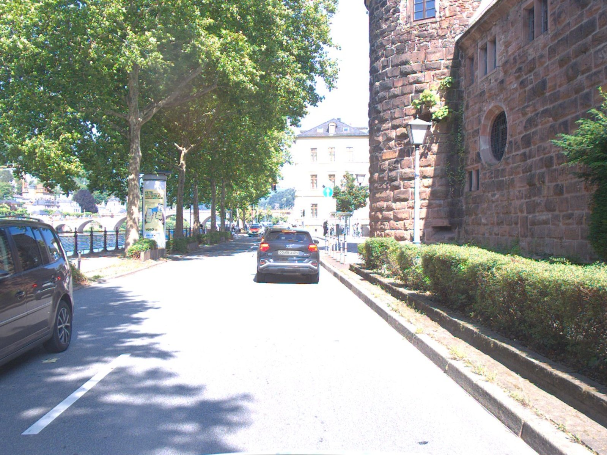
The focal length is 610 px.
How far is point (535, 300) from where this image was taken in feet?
20.4

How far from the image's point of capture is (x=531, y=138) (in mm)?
19182

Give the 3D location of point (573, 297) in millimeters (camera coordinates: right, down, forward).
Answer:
(2372, 587, 5431)

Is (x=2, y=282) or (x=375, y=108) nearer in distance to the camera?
(x=2, y=282)

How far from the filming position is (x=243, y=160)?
64.1 m

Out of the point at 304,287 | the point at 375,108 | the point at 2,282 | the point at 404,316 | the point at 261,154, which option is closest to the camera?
the point at 2,282

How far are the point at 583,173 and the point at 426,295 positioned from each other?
16.2 feet

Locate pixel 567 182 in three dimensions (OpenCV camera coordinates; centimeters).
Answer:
(725, -116, 1694)

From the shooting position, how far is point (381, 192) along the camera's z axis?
27859 mm

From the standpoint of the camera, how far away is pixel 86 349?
310 inches

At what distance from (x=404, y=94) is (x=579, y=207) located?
1193 centimetres

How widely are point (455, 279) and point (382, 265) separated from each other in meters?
8.26

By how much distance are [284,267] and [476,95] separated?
1225cm

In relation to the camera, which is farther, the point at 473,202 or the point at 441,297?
the point at 473,202

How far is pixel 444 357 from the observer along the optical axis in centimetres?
701

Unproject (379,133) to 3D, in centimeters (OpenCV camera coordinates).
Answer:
(347, -414, 2819)

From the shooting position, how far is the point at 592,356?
5496mm

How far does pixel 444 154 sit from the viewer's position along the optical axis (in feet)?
84.9

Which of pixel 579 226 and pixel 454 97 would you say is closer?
pixel 579 226

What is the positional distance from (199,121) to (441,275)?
34220mm

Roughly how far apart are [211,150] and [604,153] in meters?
44.0

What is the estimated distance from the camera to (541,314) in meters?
6.12

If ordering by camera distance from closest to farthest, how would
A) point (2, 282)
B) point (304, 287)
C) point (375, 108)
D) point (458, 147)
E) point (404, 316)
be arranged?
1. point (2, 282)
2. point (404, 316)
3. point (304, 287)
4. point (458, 147)
5. point (375, 108)
